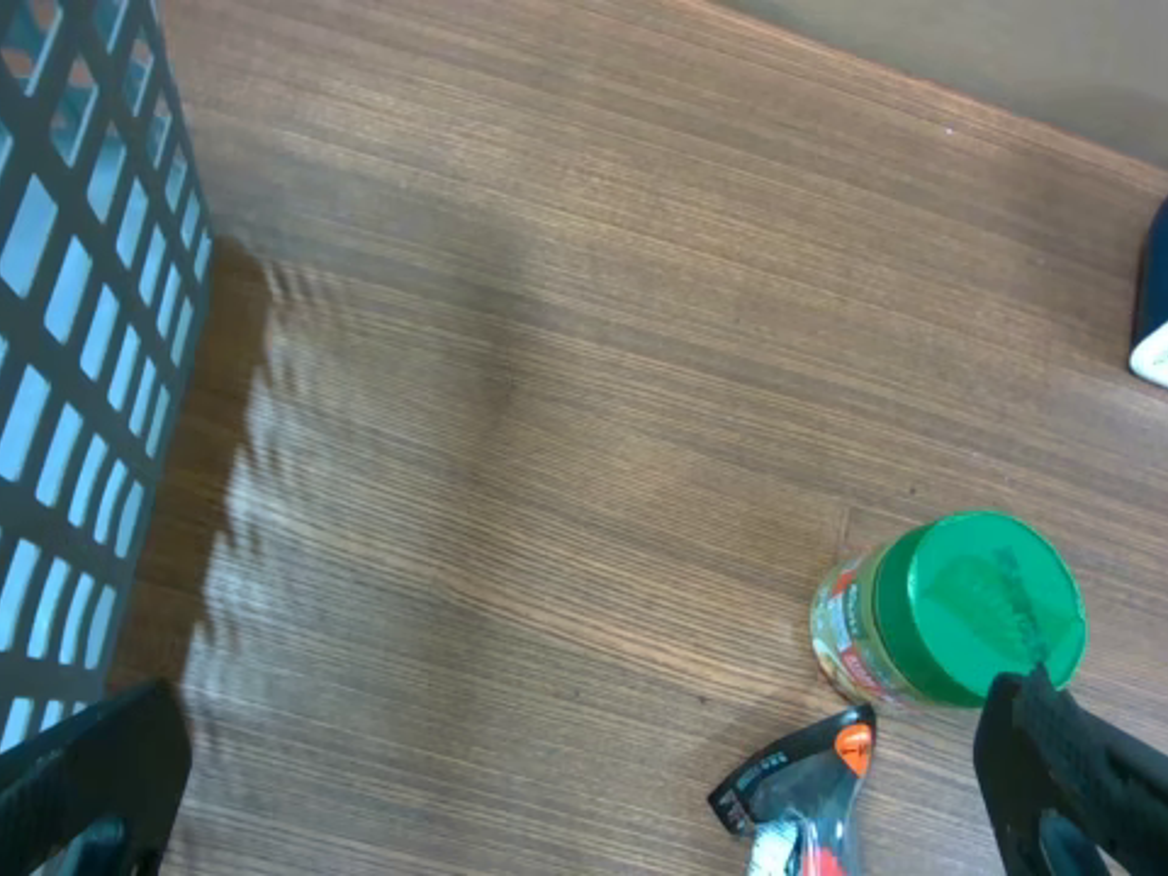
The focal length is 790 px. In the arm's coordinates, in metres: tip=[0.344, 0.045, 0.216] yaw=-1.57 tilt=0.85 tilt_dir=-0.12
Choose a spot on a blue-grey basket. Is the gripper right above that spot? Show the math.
Blue-grey basket: at (8, 229)
Where the gripper would land: (499, 746)
Error right in the image ≈ -0.118 m
Error up in the image ≈ 0.100 m
Image right, in the arm's axes = (cos(yaw), sin(yaw)) = (cos(-1.57), sin(-1.57)) = (0.001, -1.000)
Image up, in the arm's axes = (-sin(yaw), cos(yaw)) = (1.000, 0.001)
Move = error right × image right + error up × image up = -0.118 × (0.001, -1.000) + 0.100 × (1.000, 0.001) = (0.100, 0.118) m
New position = tip + move = (0.344, 0.045) + (0.100, 0.118) = (0.444, 0.163) m
Distance to move = √(0.100² + 0.118²) = 0.155 m
Lined up (within 0.02 m)? 0.155 ≥ 0.02, so no
